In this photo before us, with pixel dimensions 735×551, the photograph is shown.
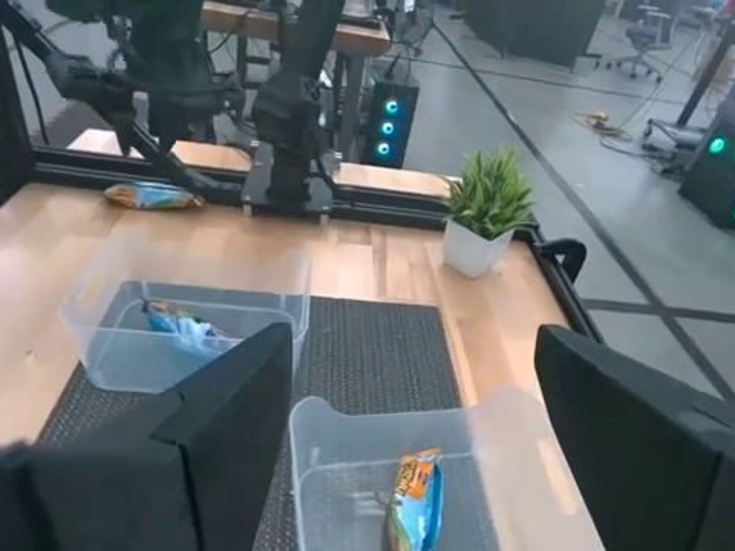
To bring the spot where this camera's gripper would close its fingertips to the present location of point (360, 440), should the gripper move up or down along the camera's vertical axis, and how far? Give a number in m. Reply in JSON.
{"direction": "down", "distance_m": 0.115}

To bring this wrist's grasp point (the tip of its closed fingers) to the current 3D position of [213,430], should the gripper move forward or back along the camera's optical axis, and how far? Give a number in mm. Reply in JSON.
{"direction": "back", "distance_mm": 43}

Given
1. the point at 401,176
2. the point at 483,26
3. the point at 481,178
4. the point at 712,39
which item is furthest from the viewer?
the point at 483,26

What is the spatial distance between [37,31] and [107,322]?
35.9 cm

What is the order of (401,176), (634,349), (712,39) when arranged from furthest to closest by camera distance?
(712,39) → (634,349) → (401,176)

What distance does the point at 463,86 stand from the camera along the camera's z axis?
460.4 cm

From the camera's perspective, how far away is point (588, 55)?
5.107m

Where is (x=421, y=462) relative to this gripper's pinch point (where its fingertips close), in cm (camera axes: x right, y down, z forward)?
(3.2, 13.1, 28.4)

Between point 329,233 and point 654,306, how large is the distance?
2079 millimetres

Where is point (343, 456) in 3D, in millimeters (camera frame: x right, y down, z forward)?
(-19, 150, 409)

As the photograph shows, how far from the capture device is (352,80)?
80.79 inches

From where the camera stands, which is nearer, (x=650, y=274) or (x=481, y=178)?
(x=481, y=178)

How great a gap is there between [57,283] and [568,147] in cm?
396.1

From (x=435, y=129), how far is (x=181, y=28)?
10.665 feet

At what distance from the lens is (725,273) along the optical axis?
263.2cm

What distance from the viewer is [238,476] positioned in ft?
0.249

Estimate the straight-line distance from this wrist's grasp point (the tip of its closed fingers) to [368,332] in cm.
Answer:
43.9

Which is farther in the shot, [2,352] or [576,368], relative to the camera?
[2,352]

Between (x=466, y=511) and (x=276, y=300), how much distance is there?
296mm

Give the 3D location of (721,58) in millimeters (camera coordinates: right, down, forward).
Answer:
(2713, -1658, 3735)

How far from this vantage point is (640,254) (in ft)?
8.655

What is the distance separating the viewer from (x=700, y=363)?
1.988m

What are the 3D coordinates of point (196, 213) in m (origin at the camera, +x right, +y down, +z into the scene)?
(-0.233, -0.085, 0.678)

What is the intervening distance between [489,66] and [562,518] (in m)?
5.413

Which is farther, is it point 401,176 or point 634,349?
point 634,349

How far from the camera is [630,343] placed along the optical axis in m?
2.007

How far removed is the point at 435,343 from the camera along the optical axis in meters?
0.547
